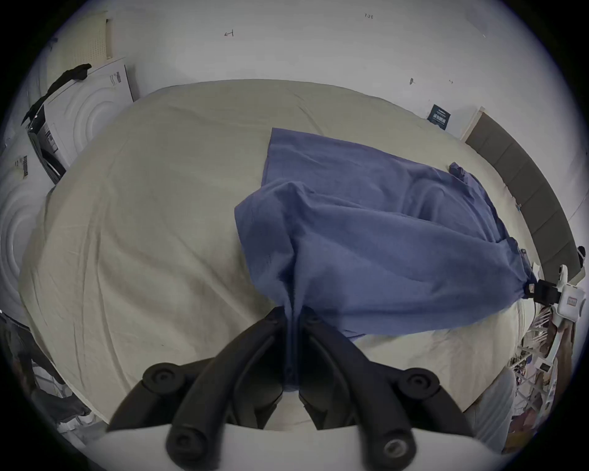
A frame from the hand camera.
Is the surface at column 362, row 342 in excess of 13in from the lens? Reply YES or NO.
NO
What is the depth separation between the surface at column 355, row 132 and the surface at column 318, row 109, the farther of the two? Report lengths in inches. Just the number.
1.9
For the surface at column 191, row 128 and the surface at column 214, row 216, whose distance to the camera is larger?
surface at column 191, row 128
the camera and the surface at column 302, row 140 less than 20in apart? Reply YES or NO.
YES
